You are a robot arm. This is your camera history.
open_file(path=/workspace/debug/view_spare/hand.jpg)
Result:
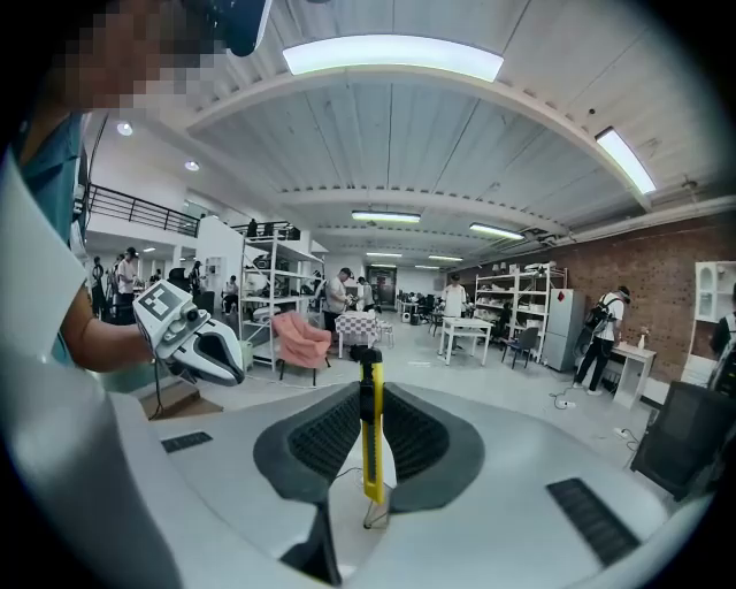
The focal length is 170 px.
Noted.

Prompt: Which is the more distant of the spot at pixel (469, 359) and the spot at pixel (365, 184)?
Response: spot at pixel (469, 359)

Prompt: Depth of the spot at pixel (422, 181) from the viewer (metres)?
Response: 2.44

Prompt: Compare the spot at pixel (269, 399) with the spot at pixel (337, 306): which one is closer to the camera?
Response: spot at pixel (269, 399)

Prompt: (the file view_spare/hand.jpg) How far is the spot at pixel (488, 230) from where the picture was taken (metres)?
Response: 3.00

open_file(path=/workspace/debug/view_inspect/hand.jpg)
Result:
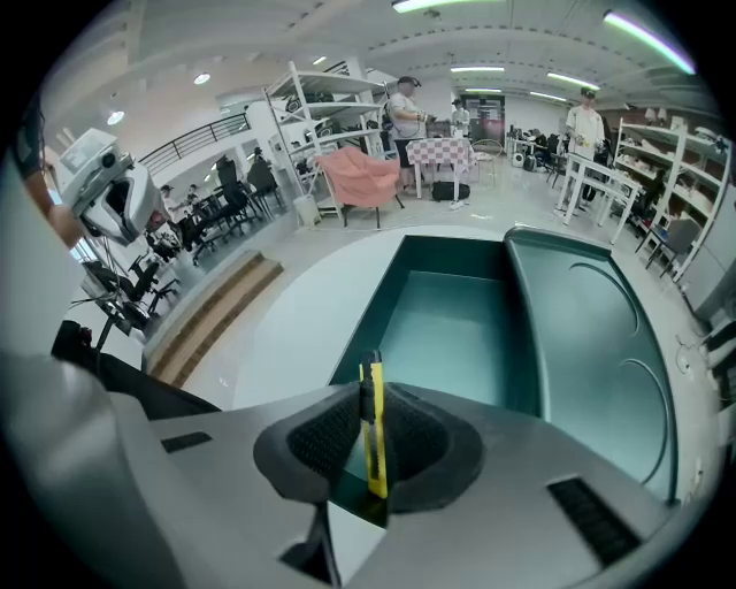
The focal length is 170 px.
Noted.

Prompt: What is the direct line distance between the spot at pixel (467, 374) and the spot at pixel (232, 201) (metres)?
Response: 3.22

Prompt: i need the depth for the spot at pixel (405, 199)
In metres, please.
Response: 2.41

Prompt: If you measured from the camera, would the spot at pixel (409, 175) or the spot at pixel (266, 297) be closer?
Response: spot at pixel (266, 297)

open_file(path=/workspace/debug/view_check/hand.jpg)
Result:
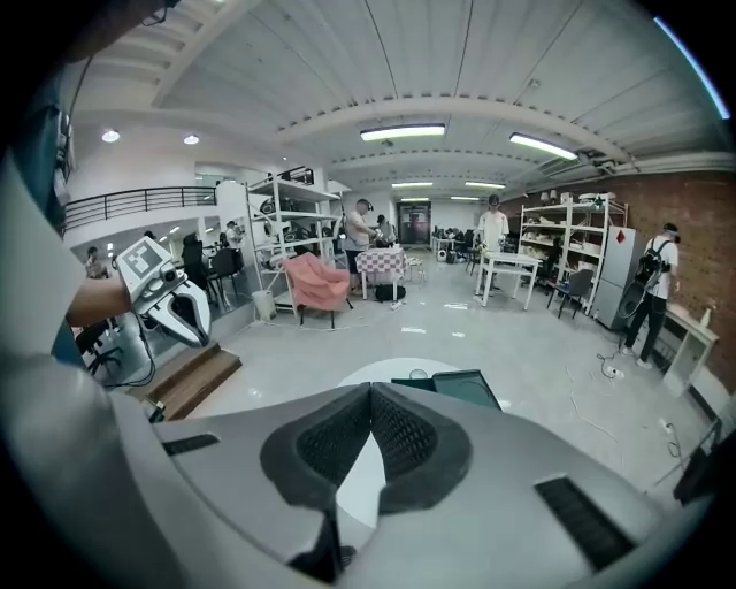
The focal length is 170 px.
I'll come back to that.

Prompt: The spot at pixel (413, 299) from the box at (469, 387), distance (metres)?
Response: 2.65

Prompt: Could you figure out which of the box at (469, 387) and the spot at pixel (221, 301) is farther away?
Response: spot at pixel (221, 301)

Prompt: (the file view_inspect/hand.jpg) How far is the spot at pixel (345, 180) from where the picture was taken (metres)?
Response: 1.61

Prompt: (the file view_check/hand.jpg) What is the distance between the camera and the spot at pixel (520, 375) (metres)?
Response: 1.25

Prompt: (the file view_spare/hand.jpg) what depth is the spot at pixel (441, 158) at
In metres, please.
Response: 1.86

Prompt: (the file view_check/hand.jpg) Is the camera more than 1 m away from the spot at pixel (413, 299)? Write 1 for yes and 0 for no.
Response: 1

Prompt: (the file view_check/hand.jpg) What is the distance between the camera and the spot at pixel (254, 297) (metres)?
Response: 2.37

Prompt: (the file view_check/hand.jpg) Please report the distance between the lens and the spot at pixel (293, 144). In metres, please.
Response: 2.46

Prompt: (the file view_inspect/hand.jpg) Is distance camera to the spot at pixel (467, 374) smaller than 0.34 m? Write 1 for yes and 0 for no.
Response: 1

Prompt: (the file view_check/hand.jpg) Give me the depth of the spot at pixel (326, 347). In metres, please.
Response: 1.89

